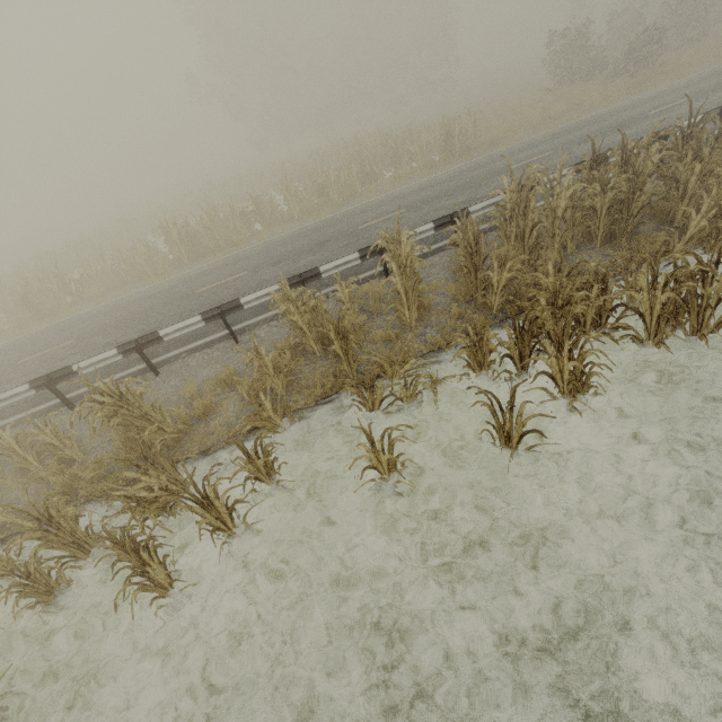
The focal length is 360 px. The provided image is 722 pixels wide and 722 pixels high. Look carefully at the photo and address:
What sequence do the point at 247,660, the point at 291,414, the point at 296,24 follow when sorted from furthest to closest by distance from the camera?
the point at 296,24 → the point at 291,414 → the point at 247,660

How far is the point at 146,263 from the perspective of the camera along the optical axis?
16.2 metres

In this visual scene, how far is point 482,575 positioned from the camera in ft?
13.6

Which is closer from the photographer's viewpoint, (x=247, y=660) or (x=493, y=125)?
(x=247, y=660)

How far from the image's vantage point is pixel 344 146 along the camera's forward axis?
2550cm

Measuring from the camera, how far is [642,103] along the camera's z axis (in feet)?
49.4

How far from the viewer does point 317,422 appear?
21.0 ft

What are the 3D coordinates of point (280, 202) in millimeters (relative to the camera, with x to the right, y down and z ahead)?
(-5792, -11381, 25922)

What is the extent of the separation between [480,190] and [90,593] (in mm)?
13781

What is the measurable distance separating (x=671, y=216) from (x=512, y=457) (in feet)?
22.6

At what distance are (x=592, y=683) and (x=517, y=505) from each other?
1.75 meters

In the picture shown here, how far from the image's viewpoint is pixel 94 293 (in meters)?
16.0

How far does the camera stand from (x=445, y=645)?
375cm

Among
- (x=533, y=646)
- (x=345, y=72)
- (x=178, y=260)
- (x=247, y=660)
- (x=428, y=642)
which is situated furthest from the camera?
(x=345, y=72)

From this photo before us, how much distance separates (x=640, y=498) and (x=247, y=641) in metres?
4.96

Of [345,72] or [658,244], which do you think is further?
[345,72]

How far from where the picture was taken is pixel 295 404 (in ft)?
21.5

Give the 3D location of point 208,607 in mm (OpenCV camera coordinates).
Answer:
(-2013, 3246, 4754)

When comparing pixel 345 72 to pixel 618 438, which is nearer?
pixel 618 438

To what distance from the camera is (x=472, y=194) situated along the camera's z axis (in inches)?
465

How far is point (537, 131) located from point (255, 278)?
1598 cm
